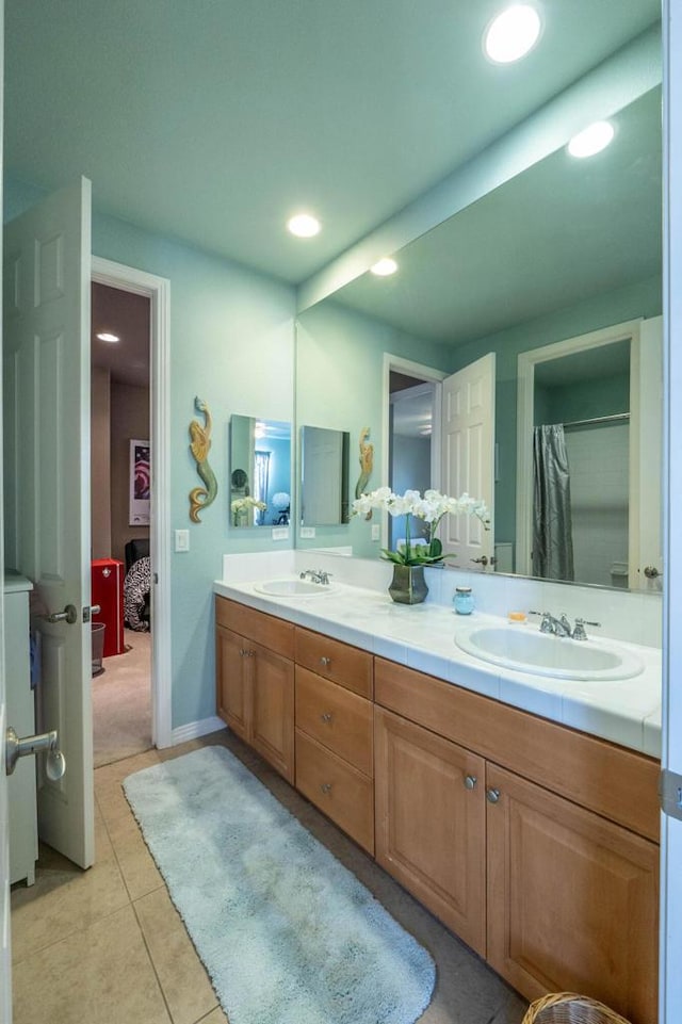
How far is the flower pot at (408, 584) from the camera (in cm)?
186.7
